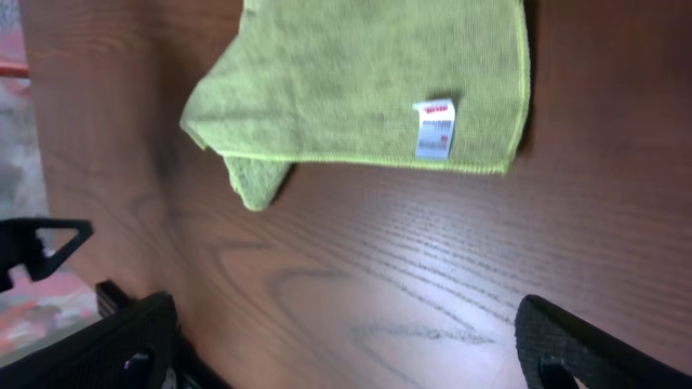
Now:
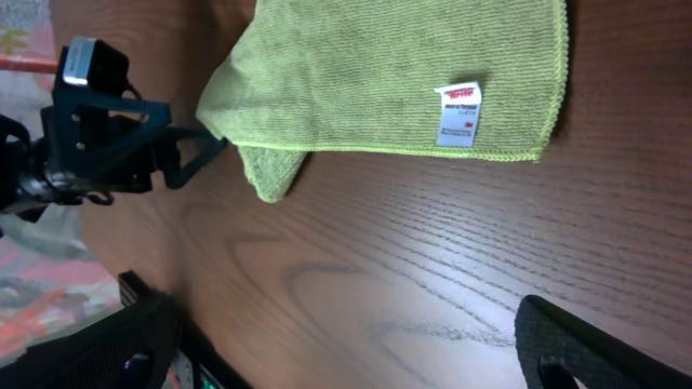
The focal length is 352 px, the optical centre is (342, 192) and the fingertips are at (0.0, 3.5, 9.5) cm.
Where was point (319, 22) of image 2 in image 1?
[303, 40]
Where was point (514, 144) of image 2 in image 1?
[485, 156]
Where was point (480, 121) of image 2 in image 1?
[455, 135]
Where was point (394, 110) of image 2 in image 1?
[375, 124]
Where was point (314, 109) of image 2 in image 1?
[298, 122]
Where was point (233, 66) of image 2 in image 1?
[218, 78]
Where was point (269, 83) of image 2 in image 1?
[255, 96]
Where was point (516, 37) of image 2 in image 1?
[485, 59]
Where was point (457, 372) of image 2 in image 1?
[436, 369]
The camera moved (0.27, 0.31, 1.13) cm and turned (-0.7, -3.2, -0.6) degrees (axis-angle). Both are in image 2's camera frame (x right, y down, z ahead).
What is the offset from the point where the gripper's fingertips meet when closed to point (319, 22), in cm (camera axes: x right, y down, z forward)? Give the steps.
Match in image 1: (303, 40)
Lens distortion: small
Without the rotation = (303, 40) rotated by (0.7, 3.2, 0.6) degrees = (324, 35)
Parallax in y = 35 − 22 = 13 px
Pixels from centre = 35 − 192 = -157 px
Depth = (focal length × move down − pixels from centre × move ahead) ÷ parallax = (352 × 0.31 − (-157) × 1.13) ÷ 13 = (109.12 − (-177.41)) ÷ 13 = 286.53 ÷ 13 = 22.0 cm
Right of the camera ≈ -1.5 cm
Down from the camera ≈ -10.8 cm
Offset = (right, down, depth) − fingertips = (-1.5, -10.8, 22.0) − (0.0, 3.5, 9.5) = (-1.5, -14.3, 12.5) cm
Is that point where the fingertips would close? no
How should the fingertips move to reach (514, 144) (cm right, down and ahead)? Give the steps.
Match in image 1: (485, 156)
Lens distortion: small
Without the rotation = (485, 156) rotated by (0.7, 3.2, 0.6) degrees = (509, 152)
Parallax in y = 152 − 144 = 8 px, too small to triangulate
Depth by eye ≈ 16.6 cm
Right of the camera = (x − centre x) × depth ÷ focal length = (514 − 342) × 16.6 ÷ 352 = 8.1 cm
Down from the camera = (y − centre y) × depth ÷ focal length = (144 − 192) × 16.6 ÷ 352 = -2.3 cm
Offset = (right, down, depth) − fingertips = (8.1, -2.3, 16.6) − (0.0, 3.5, 9.5) = (8.1, -5.8, 7.1) cm
Is that point where the fingertips would close? no
